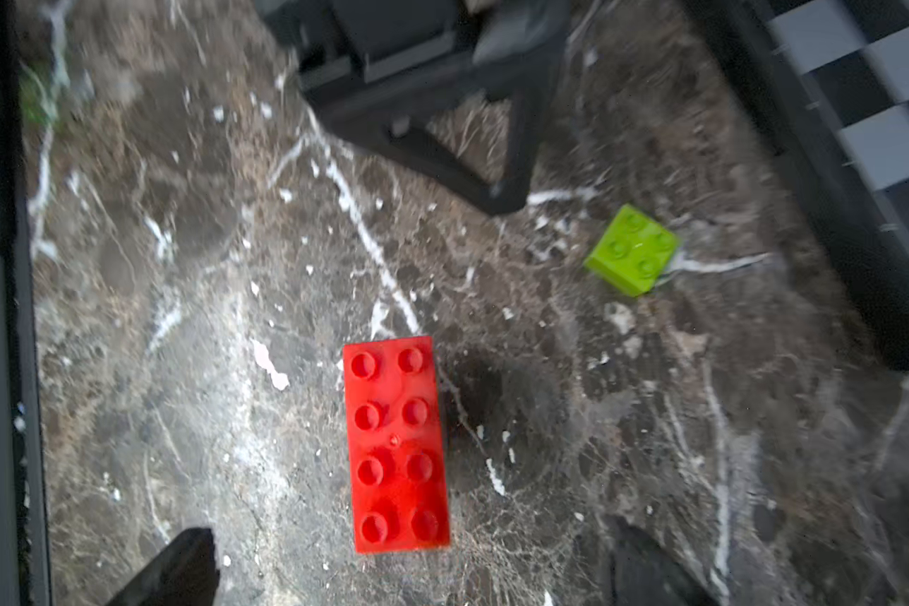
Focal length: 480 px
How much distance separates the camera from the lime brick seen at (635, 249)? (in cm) Looks like 23.9 cm.
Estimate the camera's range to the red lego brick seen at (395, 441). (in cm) It's roughly 15.9 cm from the lens.
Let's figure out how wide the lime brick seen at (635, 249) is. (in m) Close to 0.031 m.
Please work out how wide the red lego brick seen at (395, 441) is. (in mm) 32 mm
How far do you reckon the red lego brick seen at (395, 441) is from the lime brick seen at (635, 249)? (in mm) Best guess: 157 mm.
